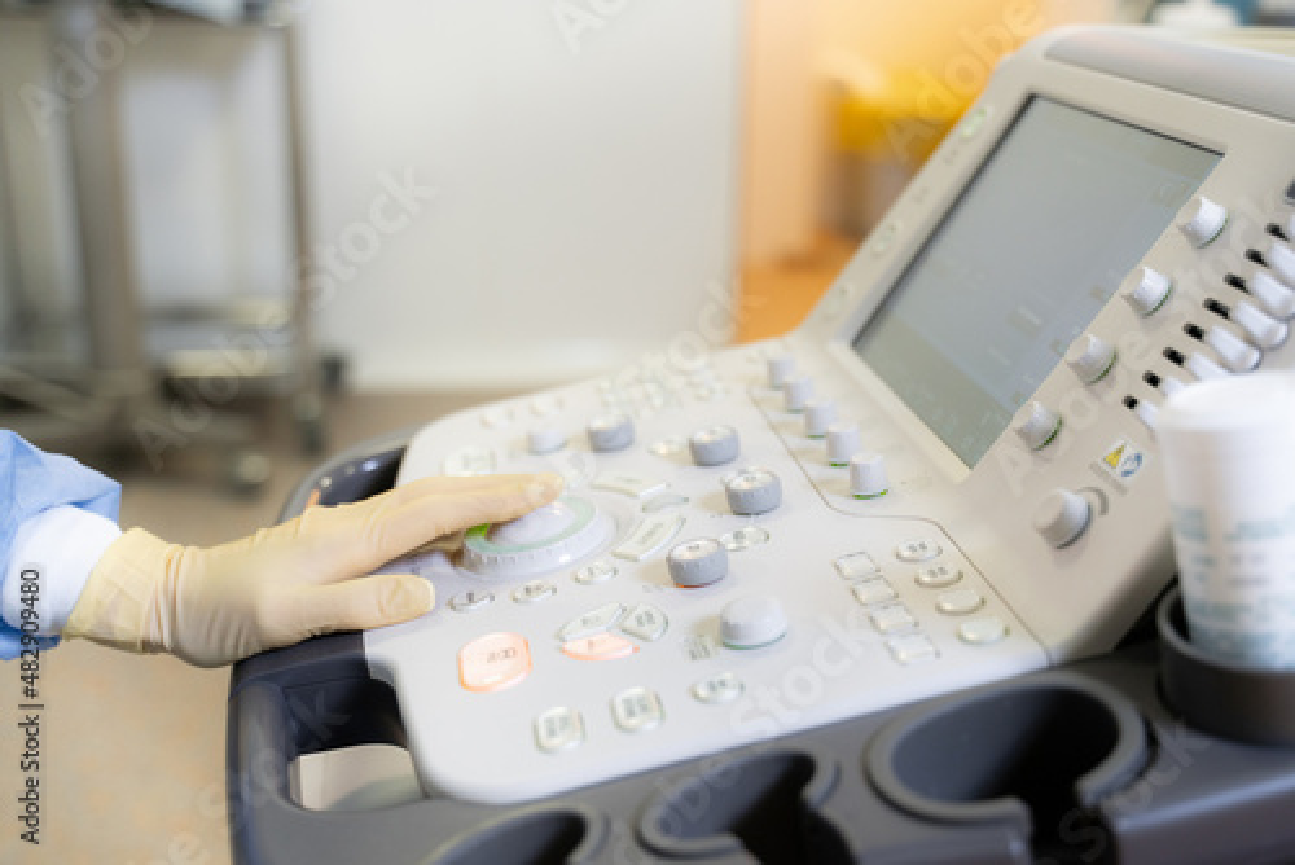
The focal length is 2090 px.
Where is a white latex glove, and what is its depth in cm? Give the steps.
Pixel: (291, 573)
Endpoints: (63, 630), (555, 495)
Apparent size = sqrt((555 - 63)**2 + (630 - 495)**2) = 510 px
True size ~ 20.1 cm
Depth = focal length * true size / apparent size = 2090 * 20.1 / 510 = 82.4 cm
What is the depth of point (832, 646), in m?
0.723
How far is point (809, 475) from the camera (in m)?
0.851
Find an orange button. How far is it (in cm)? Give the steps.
Pixel: (599, 648)
Endpoints: (563, 648), (638, 648)
Apparent size = 638 - 563 = 75 px
True size ~ 2.7 cm
Depth = focal length * true size / apparent size = 2090 * 2.7 / 75 = 75.2 cm
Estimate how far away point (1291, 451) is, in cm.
63.3
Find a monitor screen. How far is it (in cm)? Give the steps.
Pixel: (1024, 265)
Endpoints: (907, 405), (1138, 128)
Apparent size = sqrt((1138 - 907)**2 + (405 - 128)**2) = 361 px
True size ~ 15.1 cm
Depth = focal length * true size / apparent size = 2090 * 15.1 / 361 = 87.4 cm
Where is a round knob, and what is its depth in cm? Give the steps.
Pixel: (534, 539)
Endpoints: (462, 560), (607, 519)
Apparent size = sqrt((607 - 462)**2 + (560 - 519)**2) = 151 px
True size ~ 5.9 cm
Depth = focal length * true size / apparent size = 2090 * 5.9 / 151 = 81.7 cm
